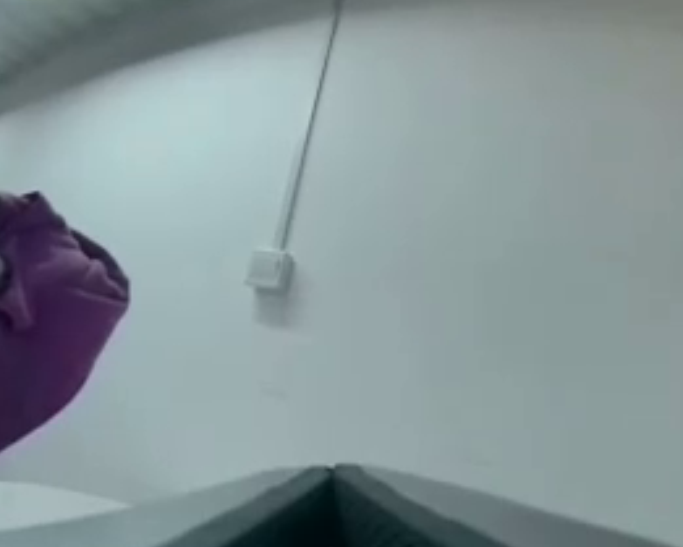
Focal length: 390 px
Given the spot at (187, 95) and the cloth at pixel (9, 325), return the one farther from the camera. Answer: the spot at (187, 95)
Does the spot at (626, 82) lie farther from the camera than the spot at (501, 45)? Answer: no
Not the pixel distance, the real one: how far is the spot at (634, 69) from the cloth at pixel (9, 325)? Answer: 115.7 centimeters
